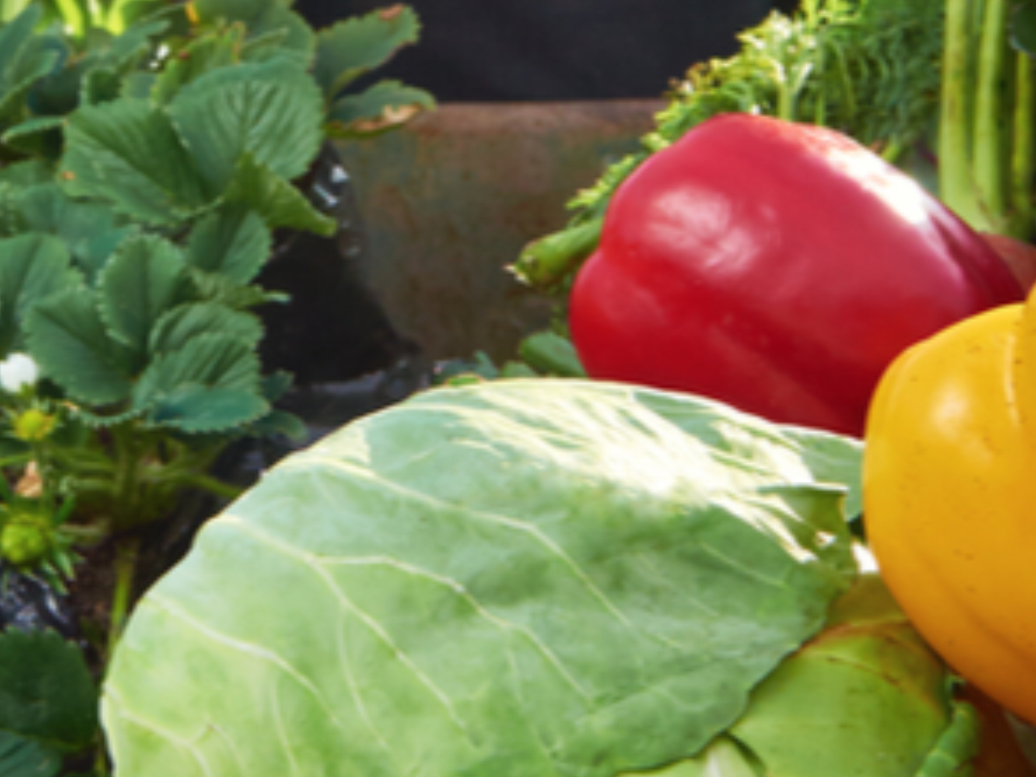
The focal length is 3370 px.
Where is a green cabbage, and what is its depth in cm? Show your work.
Pixel: (540, 705)
Endpoints: (106, 726), (995, 726)
Size in the image = 995 − 106 = 889 px
True size ≈ 16.1 cm
Depth = focal length × true size ÷ size in the image = 3370 × 16.1 ÷ 889 = 61.0 cm
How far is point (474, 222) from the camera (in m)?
1.041
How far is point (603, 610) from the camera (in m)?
0.619
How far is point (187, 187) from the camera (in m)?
0.855
